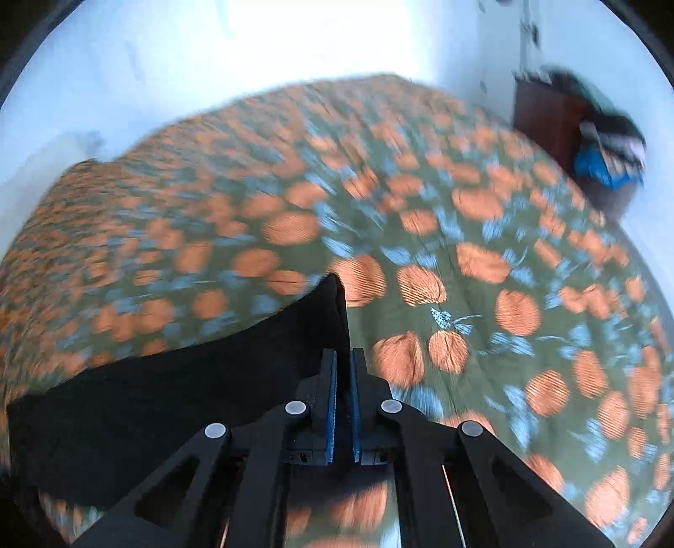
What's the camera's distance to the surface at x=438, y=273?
18.8 centimeters

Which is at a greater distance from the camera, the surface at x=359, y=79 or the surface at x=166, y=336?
the surface at x=359, y=79

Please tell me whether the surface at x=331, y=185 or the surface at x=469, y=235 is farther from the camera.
the surface at x=331, y=185

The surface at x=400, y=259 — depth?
20.5 centimeters

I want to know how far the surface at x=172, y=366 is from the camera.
18.0 centimeters

